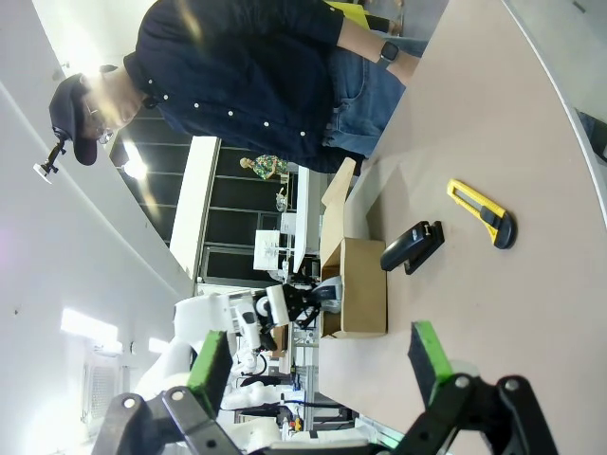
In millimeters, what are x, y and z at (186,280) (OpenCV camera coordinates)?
(-2028, 778, 5671)

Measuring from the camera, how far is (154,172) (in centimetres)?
592.5

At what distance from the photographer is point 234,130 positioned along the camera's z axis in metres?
0.811

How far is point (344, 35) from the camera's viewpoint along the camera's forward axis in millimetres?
633

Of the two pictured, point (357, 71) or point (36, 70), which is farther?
point (36, 70)

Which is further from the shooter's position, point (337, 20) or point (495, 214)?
point (337, 20)

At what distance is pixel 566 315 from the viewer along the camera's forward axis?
0.697 feet

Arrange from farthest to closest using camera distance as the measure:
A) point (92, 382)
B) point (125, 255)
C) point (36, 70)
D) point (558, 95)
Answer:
1. point (125, 255)
2. point (92, 382)
3. point (36, 70)
4. point (558, 95)

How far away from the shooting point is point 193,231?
20.281 feet

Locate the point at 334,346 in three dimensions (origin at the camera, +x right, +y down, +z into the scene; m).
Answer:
(0.095, 0.349, 1.036)

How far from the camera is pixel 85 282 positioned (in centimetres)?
251.5

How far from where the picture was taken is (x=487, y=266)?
0.336m

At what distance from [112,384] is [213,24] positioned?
3398mm

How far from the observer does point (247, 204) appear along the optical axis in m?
6.730

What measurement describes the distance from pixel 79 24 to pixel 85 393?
370.6 cm

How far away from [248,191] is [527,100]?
670.1cm

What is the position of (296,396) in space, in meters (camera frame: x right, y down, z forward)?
(-0.056, 1.194, 2.350)

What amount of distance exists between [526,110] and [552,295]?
0.578ft

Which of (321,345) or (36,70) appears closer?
(321,345)

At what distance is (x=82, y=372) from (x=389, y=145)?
294.9 cm

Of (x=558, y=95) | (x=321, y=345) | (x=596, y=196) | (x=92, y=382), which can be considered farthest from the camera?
(x=92, y=382)

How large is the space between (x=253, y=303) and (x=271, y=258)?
4641 millimetres

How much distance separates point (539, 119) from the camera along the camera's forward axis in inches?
10.00
